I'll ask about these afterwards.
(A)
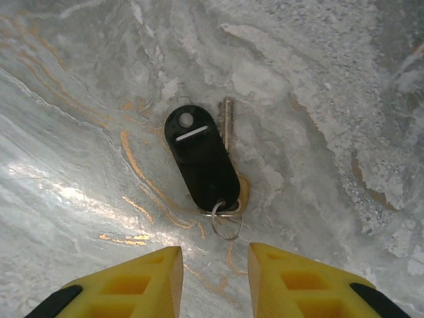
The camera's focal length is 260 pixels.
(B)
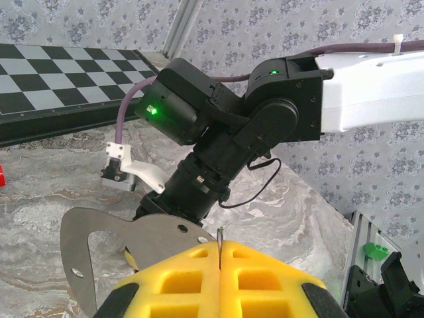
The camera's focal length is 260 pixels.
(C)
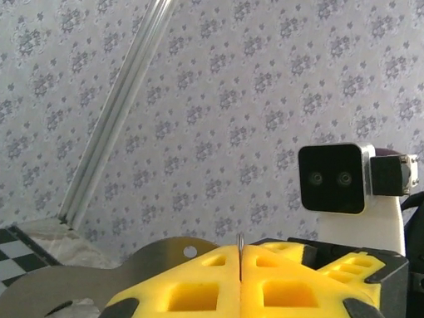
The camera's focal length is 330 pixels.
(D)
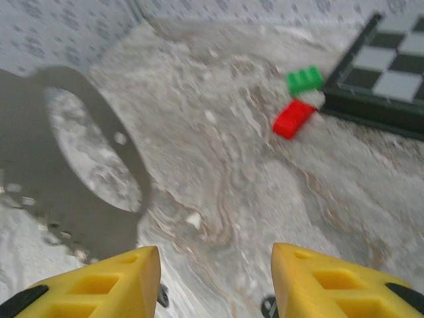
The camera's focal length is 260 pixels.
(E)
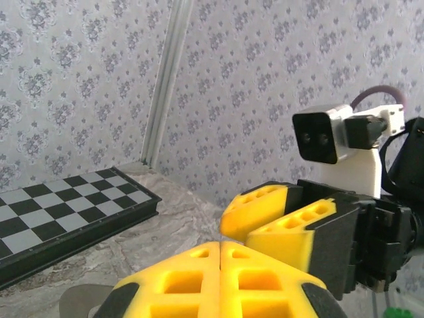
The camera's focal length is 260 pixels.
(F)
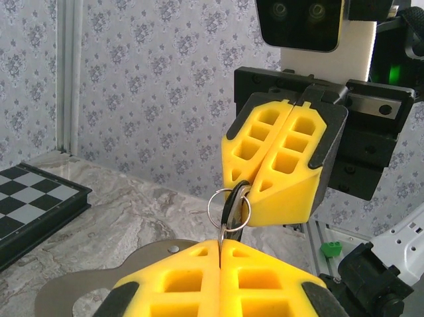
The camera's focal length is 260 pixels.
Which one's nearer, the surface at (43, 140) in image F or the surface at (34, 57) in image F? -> The surface at (34, 57) in image F, by the look of it.
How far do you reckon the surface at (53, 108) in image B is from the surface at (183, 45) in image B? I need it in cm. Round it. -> About 55cm.
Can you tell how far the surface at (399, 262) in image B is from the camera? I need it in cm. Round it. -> About 38cm.
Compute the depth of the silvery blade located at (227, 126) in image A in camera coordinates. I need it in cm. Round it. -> 11cm from the camera.
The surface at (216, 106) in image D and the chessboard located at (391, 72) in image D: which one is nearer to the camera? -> Looks like the chessboard located at (391, 72) in image D.
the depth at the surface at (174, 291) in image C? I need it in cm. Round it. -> Roughly 7cm.
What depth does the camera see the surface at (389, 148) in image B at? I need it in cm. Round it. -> Roughly 61cm.
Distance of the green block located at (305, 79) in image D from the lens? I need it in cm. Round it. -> Somewhere near 38cm.
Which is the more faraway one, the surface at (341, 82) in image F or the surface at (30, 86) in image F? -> The more distant is the surface at (30, 86) in image F.
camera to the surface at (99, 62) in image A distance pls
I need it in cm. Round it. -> The depth is 10cm.
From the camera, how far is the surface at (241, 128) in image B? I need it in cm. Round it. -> Around 23cm.
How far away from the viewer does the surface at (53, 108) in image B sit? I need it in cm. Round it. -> It's roughly 37cm from the lens.
